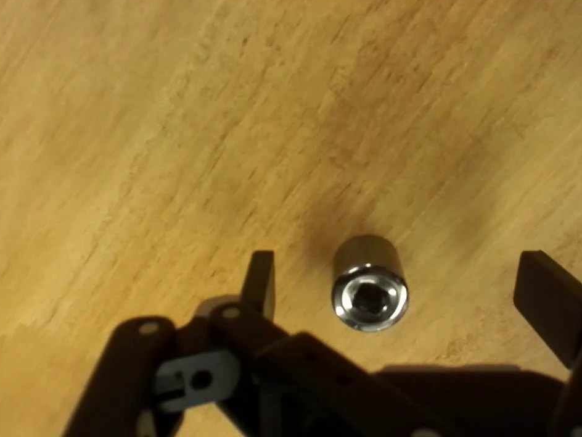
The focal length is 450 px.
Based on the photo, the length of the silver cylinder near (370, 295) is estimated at 3.6 centimetres.
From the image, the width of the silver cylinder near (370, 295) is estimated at 2.5 centimetres.
